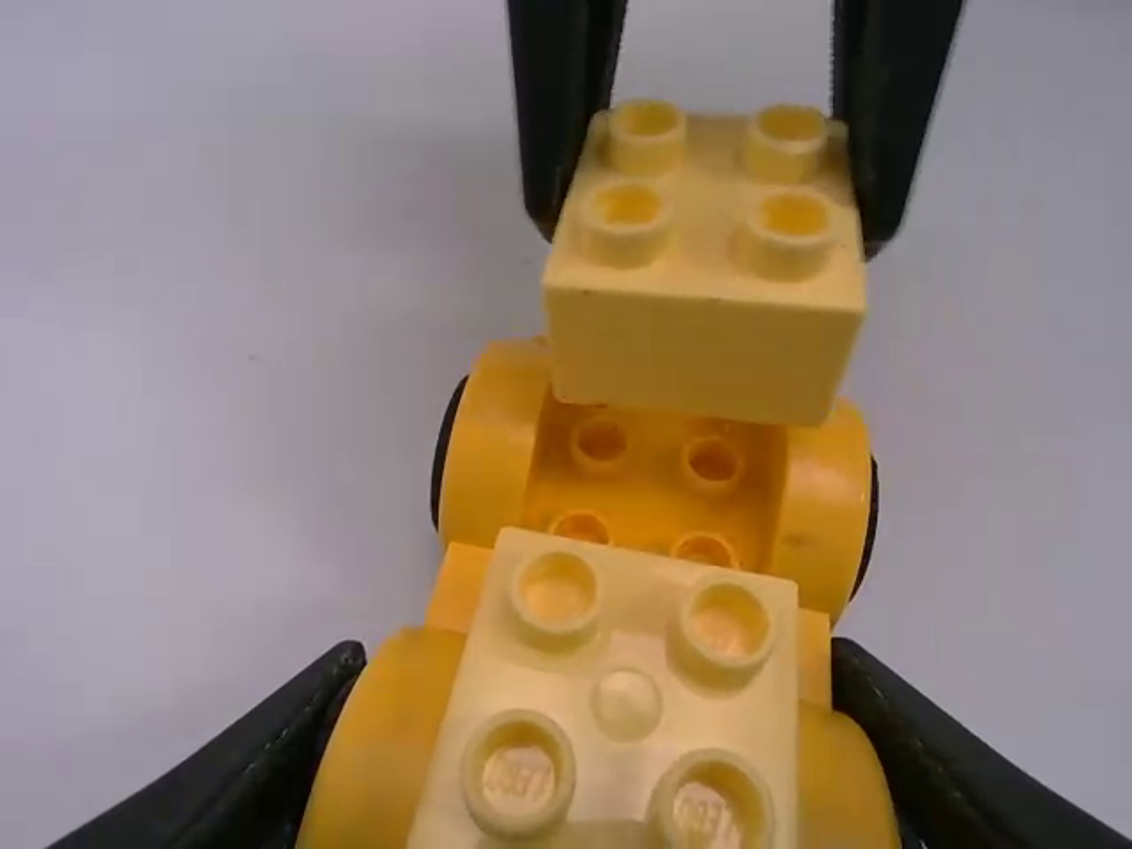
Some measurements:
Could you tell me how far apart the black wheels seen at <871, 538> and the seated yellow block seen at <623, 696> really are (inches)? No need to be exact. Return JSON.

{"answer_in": 2}

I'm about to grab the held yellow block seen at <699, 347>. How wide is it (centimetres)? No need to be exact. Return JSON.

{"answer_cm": 3}

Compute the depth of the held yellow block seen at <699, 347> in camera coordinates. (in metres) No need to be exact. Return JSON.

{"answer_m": 0.07}

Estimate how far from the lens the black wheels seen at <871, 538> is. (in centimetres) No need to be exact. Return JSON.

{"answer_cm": 10}

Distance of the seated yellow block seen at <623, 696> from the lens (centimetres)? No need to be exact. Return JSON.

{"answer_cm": 6}

